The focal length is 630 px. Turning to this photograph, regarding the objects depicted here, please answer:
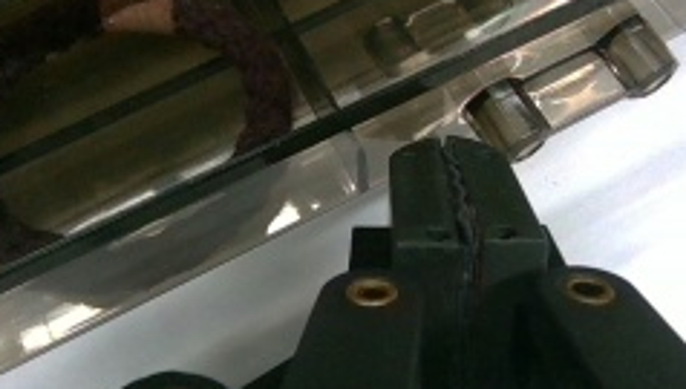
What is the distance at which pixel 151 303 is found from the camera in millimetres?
145

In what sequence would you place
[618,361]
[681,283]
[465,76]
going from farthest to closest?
[681,283] > [465,76] > [618,361]

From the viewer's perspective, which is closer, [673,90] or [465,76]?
[465,76]

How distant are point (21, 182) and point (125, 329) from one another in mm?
39

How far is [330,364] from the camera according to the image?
61mm

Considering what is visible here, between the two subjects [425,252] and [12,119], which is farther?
[12,119]

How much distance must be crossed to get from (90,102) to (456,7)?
9.2 centimetres

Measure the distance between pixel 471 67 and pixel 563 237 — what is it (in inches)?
2.55

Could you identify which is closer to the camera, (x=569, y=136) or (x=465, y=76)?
(x=465, y=76)

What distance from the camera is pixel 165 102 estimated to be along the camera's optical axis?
0.15 metres

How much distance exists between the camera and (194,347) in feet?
0.47

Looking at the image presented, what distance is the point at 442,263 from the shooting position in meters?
0.07

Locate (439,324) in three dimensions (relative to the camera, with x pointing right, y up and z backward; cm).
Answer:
(1.2, -1.5, -7.4)

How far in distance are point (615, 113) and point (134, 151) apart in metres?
0.12

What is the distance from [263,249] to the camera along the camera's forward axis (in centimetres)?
14.8

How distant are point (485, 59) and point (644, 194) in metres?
0.07

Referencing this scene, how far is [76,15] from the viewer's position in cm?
15.9

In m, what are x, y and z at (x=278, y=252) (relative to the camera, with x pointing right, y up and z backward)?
(-0.015, -0.013, -0.148)

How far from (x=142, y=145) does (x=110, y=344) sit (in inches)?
1.76

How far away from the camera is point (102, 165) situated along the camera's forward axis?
0.461 feet

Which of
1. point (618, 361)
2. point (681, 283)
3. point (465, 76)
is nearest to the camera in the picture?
point (618, 361)

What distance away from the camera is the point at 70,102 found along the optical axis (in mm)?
149

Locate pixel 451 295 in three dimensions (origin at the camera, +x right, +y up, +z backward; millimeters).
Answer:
(13, -12, -75)
